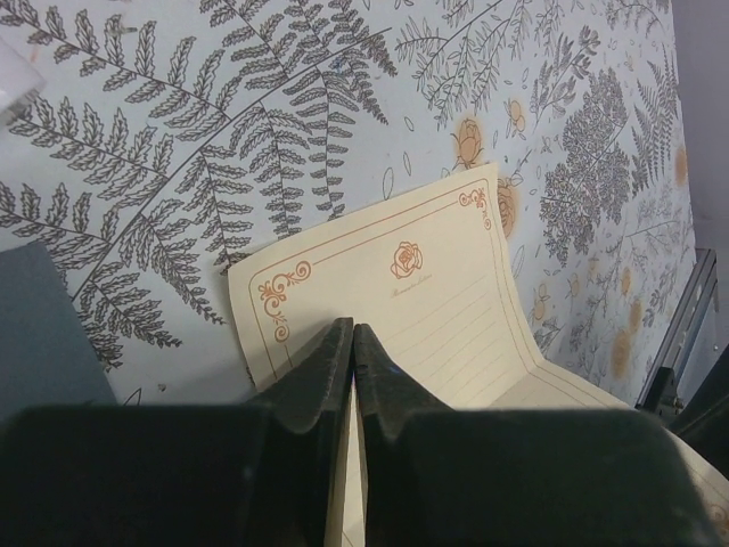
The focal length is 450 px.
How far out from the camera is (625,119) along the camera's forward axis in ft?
1.056

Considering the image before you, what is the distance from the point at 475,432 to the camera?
0.107 ft

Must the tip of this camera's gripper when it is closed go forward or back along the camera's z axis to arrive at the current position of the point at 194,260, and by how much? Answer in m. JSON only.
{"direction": "back", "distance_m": 0.031}

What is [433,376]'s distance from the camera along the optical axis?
0.611 ft

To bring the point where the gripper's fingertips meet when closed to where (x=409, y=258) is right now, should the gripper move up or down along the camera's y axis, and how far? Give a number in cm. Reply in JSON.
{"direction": "up", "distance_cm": 2.6}

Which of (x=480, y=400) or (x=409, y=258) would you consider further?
(x=480, y=400)

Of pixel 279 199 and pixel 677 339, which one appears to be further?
pixel 677 339

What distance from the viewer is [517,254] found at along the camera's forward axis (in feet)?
0.750

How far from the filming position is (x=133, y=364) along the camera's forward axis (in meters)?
0.109

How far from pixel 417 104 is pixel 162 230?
0.109 meters

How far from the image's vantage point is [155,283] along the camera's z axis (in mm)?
112

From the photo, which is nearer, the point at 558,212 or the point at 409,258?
the point at 409,258

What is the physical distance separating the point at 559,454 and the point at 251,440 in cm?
2.5

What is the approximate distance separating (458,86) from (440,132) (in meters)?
0.025

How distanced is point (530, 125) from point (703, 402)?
0.497 feet

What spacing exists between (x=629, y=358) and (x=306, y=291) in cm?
32.0

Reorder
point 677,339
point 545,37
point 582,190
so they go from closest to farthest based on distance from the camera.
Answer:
point 545,37
point 582,190
point 677,339

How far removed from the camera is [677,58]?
1.371ft

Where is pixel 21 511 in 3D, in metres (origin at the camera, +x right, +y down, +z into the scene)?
(-0.022, 0.015, 0.029)

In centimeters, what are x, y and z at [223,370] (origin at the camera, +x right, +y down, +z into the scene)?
(-3.7, 2.6, 12.5)

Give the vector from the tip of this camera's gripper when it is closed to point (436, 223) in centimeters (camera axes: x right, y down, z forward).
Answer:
(3.5, -4.0, 3.5)

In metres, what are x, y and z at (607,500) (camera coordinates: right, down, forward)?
(0.017, 0.015, 0.029)

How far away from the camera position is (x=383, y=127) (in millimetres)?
161

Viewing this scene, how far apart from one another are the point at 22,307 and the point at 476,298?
168mm

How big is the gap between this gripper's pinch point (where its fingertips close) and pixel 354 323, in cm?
0.7

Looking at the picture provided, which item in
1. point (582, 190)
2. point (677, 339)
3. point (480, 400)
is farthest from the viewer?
point (677, 339)

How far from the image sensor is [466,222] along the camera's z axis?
0.651 ft
